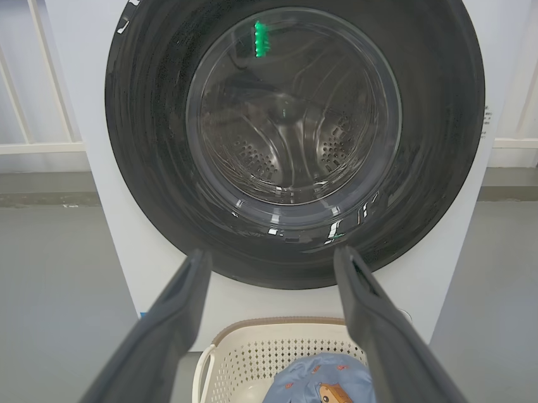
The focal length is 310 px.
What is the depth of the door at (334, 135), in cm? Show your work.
True size ≈ 47.8 cm
Edge pixels: (109, 135), (480, 135)
Apparent size = 480 - 109 = 371 px
Depth = focal length * true size / apparent size = 310 * 47.8 / 371 = 39.9 cm
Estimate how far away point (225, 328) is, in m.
0.54
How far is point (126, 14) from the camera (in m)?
0.34
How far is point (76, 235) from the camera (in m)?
1.10
